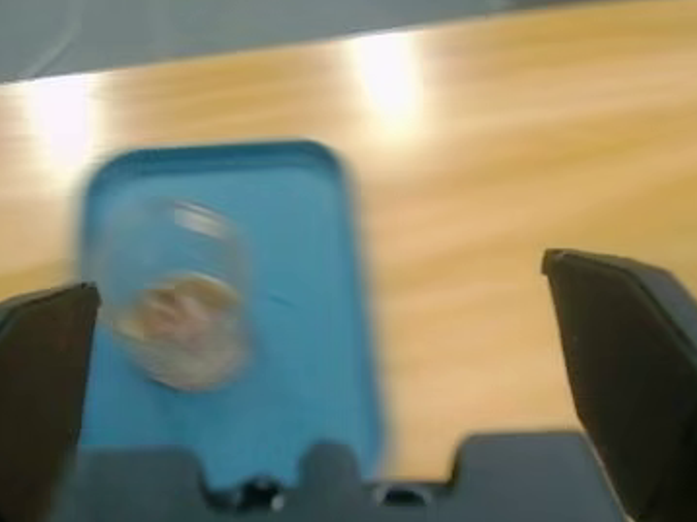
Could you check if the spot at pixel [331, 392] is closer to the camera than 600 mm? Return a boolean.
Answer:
True
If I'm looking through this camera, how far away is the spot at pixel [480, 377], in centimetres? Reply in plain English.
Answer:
Looking through the camera, the spot at pixel [480, 377] is about 33 cm away.
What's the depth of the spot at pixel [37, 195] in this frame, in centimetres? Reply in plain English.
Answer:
In this image, the depth of the spot at pixel [37, 195] is roughly 36 cm.
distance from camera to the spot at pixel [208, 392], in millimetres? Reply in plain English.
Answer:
The camera is separated from the spot at pixel [208, 392] by 307 mm.
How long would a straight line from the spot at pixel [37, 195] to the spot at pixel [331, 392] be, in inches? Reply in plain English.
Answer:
The estimated distance from the spot at pixel [331, 392] to the spot at pixel [37, 195] is 9 in.
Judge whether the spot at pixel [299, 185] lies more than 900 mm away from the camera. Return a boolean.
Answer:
False
